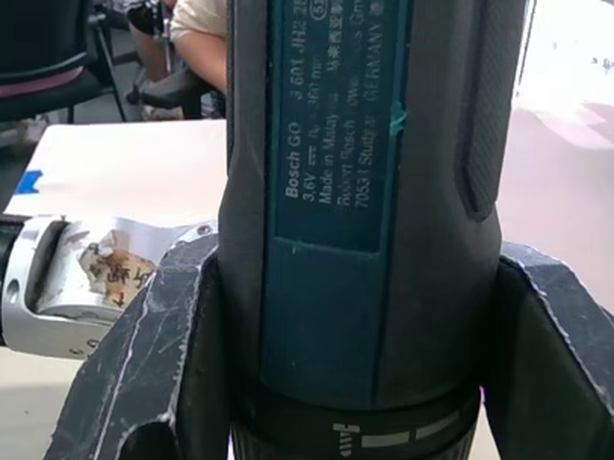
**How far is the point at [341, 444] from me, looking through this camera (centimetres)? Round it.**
8 centimetres

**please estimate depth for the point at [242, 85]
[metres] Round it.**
0.06 metres

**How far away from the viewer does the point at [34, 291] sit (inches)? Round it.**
9 inches

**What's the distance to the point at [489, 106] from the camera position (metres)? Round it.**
0.06 metres

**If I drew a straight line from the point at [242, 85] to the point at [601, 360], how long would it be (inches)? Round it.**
2 inches

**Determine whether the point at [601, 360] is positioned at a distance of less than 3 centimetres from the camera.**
no

